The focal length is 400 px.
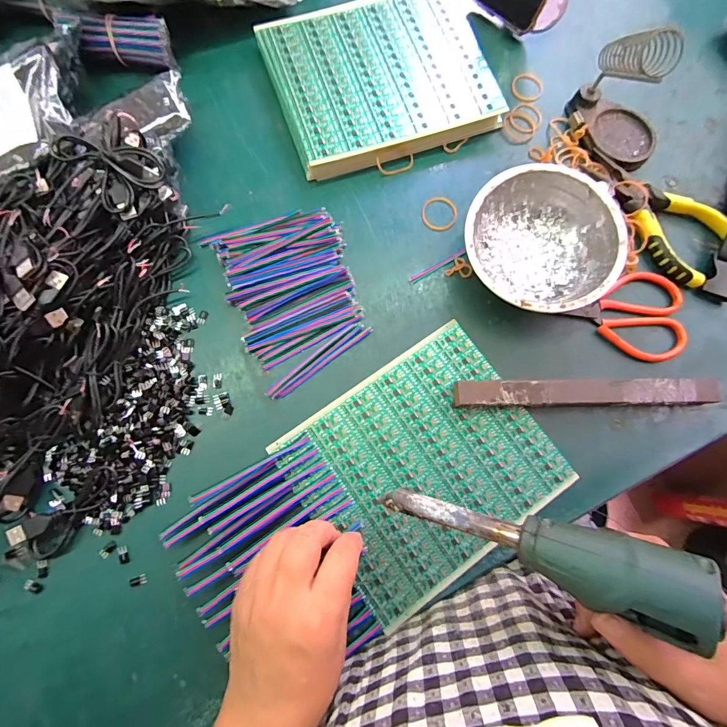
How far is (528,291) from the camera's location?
0.356 m

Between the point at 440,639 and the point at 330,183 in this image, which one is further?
the point at 330,183

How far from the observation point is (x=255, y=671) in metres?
0.227

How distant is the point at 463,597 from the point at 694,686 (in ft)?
0.436

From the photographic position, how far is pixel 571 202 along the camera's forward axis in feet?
1.155

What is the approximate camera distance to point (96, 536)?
0.981 ft

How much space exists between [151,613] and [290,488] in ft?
0.428

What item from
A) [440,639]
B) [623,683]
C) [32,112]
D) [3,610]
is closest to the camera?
[623,683]

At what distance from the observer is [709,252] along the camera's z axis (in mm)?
371

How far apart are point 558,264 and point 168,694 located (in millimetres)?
456

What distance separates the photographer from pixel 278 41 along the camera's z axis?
384 millimetres

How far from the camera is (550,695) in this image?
0.654 ft

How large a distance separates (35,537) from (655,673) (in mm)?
401

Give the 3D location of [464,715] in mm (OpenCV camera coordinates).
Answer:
(51, 176, 200)

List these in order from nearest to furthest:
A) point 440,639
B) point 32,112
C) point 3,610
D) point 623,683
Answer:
point 623,683, point 440,639, point 3,610, point 32,112

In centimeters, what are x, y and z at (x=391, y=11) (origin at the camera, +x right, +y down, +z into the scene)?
(2.8, -35.2, 40.0)

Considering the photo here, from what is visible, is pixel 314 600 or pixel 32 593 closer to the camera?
pixel 314 600

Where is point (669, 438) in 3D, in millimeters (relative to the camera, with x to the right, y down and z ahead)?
(256, 63, 335)

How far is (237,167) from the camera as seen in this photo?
1.248 feet

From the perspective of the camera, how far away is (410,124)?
0.370 metres

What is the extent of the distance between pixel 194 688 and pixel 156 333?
10.43 inches

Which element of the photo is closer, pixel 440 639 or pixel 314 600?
pixel 314 600

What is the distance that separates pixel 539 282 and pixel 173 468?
348 millimetres
